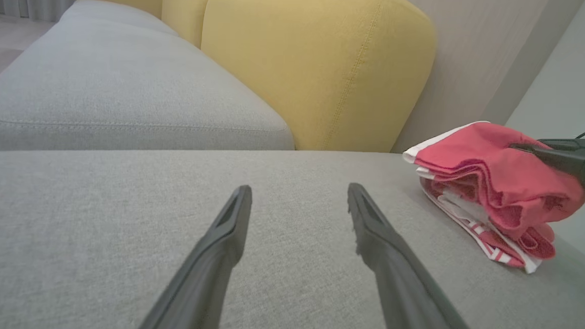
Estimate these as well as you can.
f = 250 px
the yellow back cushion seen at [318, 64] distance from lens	58.8 cm
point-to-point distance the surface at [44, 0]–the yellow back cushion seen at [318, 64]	339.5 cm
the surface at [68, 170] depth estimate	21.2 cm
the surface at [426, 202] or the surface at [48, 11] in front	the surface at [426, 202]
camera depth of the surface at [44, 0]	235.5 cm
